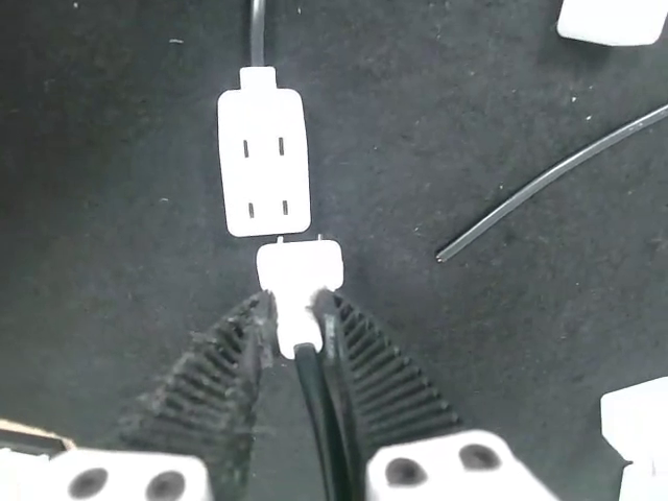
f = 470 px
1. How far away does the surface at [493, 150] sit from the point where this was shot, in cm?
18.9cm
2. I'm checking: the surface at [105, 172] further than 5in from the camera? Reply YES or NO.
YES
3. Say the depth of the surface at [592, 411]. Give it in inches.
9.4in
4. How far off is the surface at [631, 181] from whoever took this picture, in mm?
201mm
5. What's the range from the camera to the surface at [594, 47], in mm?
181mm
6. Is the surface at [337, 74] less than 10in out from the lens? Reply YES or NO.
YES
